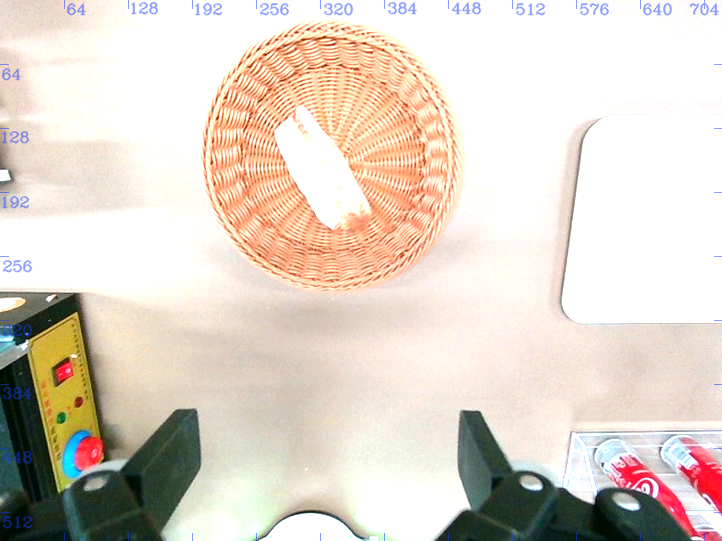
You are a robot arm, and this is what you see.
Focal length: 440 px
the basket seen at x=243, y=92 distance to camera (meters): 0.49
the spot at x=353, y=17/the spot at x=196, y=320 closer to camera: spot at x=353, y=17
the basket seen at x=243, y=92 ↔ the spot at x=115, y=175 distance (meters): 0.20
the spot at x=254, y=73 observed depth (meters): 0.48
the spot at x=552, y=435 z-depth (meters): 0.65
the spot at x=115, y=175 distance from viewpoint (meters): 0.55
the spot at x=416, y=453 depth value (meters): 0.66
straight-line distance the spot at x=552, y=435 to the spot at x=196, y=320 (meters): 0.55
